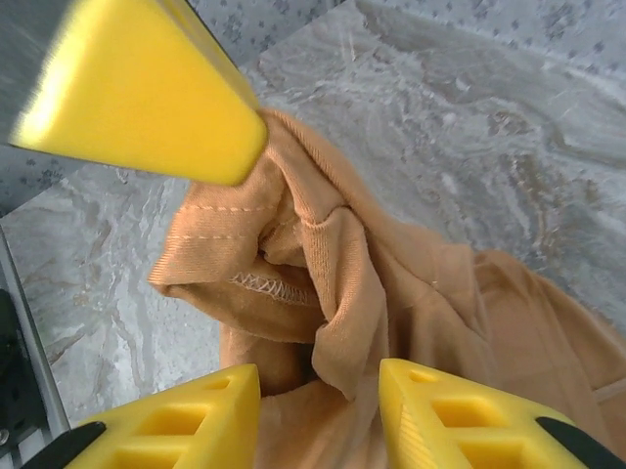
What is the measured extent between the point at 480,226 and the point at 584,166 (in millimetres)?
136

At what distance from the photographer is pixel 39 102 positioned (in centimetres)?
6.1

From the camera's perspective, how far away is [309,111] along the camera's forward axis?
547mm

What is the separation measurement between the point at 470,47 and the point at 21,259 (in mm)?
692

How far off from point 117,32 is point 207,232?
4.0cm

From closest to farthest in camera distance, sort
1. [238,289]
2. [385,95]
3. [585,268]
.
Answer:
[238,289] < [585,268] < [385,95]

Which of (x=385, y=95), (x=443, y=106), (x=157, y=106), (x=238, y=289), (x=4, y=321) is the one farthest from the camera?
(x=385, y=95)

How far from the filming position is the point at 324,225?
0.284ft

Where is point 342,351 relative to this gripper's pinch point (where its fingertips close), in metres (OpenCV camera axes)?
(0.006, -0.005, 0.006)

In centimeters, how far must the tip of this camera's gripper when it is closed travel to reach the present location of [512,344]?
27.8

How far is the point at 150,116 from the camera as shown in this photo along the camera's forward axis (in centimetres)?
6.6

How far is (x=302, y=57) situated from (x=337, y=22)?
11.1cm

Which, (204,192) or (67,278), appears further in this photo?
(67,278)

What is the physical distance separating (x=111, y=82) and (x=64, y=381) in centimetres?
42.3

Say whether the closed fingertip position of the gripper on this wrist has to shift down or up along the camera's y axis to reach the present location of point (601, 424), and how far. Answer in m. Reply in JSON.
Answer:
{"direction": "down", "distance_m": 0.100}

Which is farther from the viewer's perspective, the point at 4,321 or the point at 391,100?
the point at 391,100

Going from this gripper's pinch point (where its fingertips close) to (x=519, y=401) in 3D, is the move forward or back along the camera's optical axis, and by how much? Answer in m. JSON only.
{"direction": "back", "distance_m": 0.025}

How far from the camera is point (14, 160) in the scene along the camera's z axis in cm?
58.2

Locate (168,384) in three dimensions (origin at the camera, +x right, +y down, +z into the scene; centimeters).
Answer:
(-13.6, 14.0, 35.6)

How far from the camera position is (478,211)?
39.7cm

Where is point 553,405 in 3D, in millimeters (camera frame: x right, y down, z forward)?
(179, 127, 283)

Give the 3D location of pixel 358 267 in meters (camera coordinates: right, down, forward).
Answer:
(0.011, 0.008, 0.095)

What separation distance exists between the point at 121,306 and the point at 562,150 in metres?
0.52

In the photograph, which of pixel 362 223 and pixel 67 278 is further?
pixel 67 278

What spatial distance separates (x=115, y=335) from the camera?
398 mm

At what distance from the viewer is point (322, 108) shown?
545mm

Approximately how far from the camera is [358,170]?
18.23 inches
